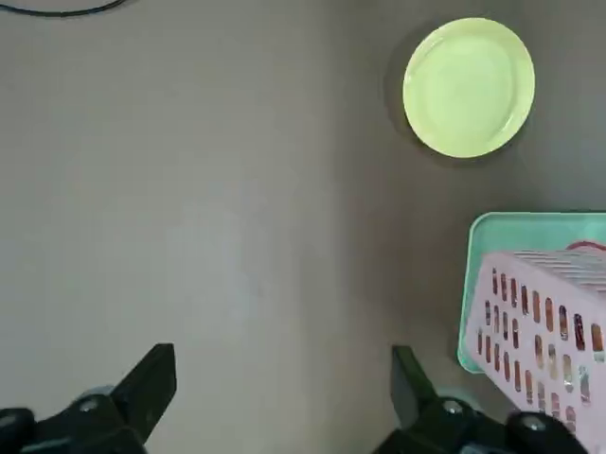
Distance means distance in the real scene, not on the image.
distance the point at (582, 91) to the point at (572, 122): 44 mm
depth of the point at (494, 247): 567 mm
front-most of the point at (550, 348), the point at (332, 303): the point at (550, 348)
